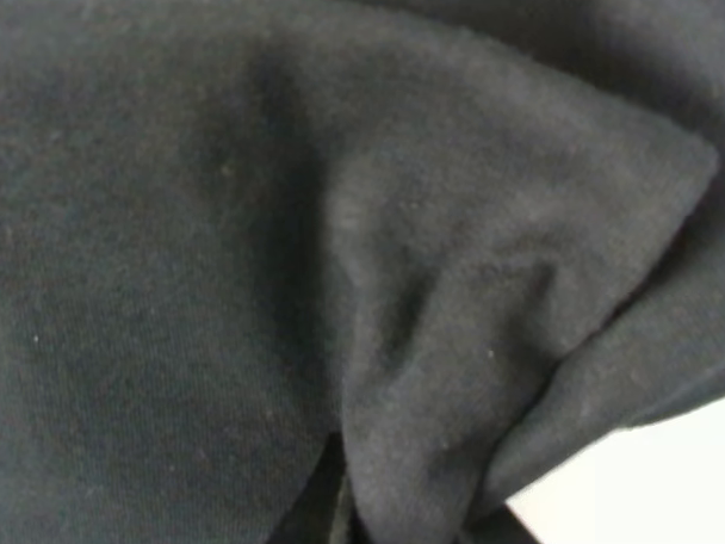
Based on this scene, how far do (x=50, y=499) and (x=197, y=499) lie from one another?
1.10 inches

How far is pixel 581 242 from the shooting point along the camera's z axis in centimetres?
10.6

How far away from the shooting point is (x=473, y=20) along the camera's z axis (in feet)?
0.371

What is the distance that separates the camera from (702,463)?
0.457ft

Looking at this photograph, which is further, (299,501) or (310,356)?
(310,356)

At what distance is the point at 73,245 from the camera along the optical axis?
4.95 inches

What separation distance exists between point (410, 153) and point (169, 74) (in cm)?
4.0

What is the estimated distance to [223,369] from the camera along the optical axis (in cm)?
12.6

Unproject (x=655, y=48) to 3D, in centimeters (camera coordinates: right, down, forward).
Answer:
(4.3, -3.3, 10.8)

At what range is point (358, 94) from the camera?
4.45 inches

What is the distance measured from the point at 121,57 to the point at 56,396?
0.197ft

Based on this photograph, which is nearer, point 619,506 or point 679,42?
point 679,42

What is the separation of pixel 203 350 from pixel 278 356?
1.3 centimetres

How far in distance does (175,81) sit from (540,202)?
0.060 metres

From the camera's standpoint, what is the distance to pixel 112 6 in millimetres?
117

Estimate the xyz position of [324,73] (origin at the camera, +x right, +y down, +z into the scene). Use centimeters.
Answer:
(-0.6, -3.1, 11.3)

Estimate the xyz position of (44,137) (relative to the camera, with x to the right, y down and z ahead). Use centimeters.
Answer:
(-5.2, -2.2, 12.1)

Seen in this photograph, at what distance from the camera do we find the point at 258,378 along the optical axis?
126mm

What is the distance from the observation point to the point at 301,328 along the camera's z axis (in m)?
0.125
